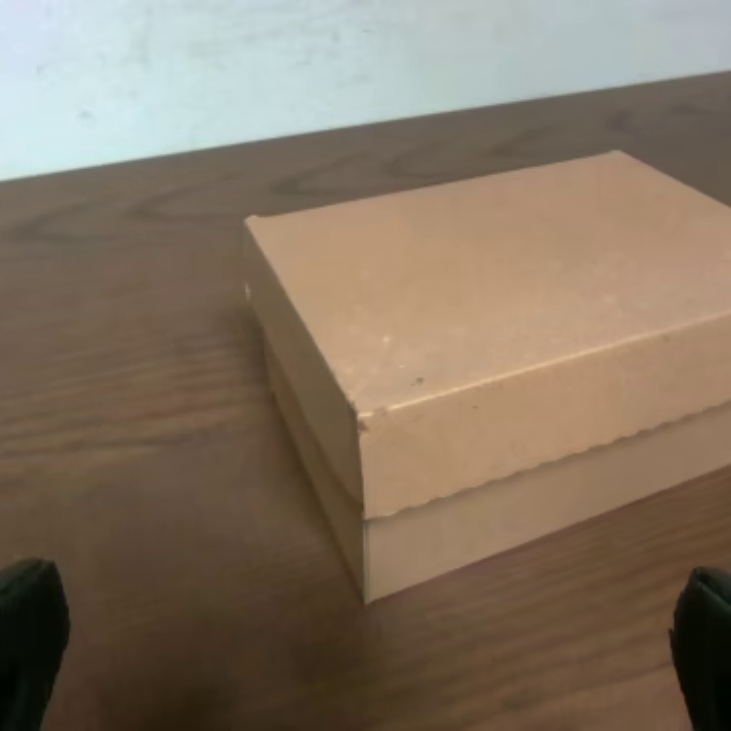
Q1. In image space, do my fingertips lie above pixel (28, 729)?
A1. yes

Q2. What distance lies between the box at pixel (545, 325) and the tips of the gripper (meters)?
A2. 0.147

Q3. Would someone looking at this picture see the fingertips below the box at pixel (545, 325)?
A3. yes

